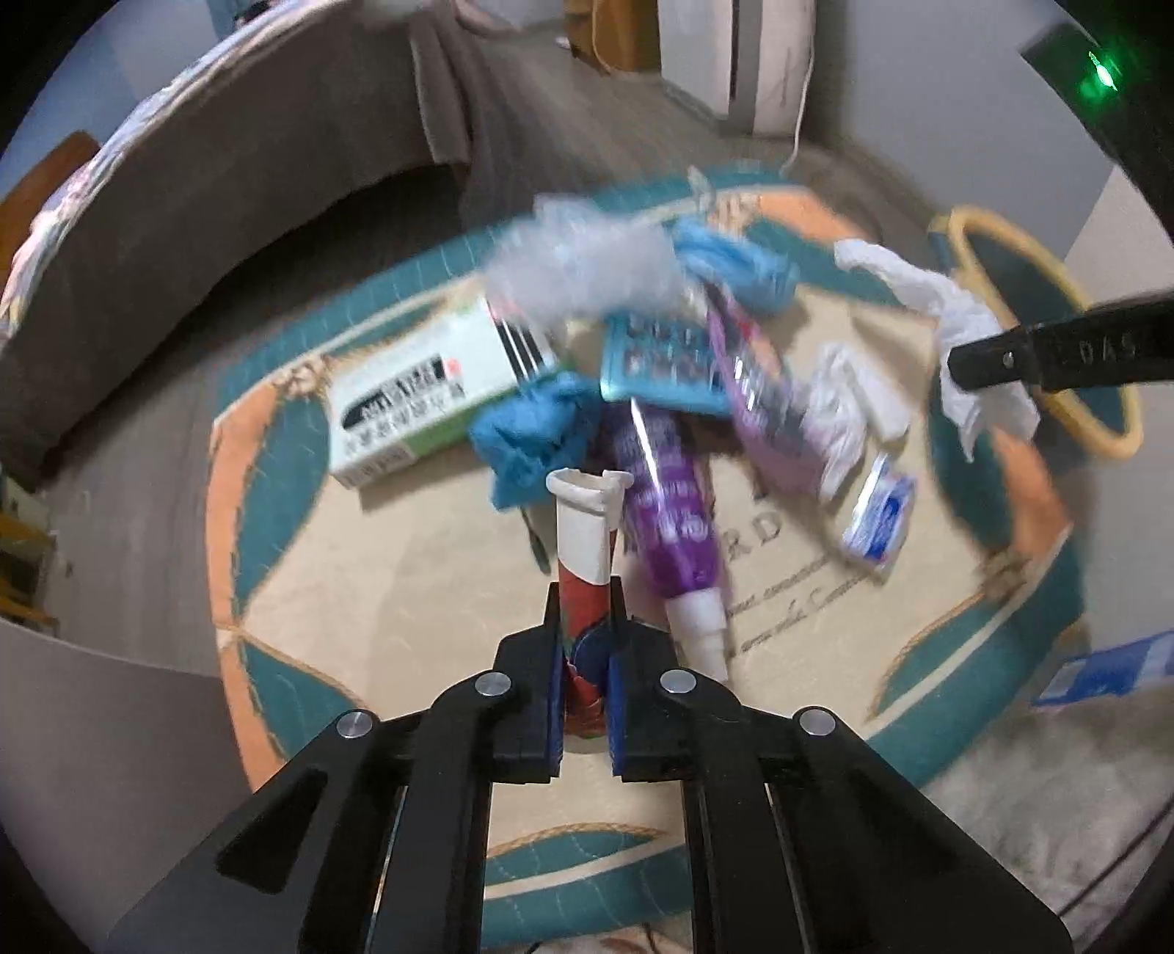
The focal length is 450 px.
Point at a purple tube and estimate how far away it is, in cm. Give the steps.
Location: (666, 514)
Edge pixels: (638, 551), (712, 528)
Apparent size = sqrt((712 - 638)**2 + (551 - 528)**2) = 77 px
True size ~ 3.1 cm
Distance from the camera = focal length * true size / apparent size = 450 * 3.1 / 77 = 18.1 cm
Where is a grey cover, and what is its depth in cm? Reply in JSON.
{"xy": [287, 160], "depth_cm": 45.4}
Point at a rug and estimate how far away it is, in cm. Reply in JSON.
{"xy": [373, 597], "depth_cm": 20.0}
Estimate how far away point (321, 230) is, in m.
0.770
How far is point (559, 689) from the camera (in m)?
0.076
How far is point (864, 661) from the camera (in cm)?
16.4
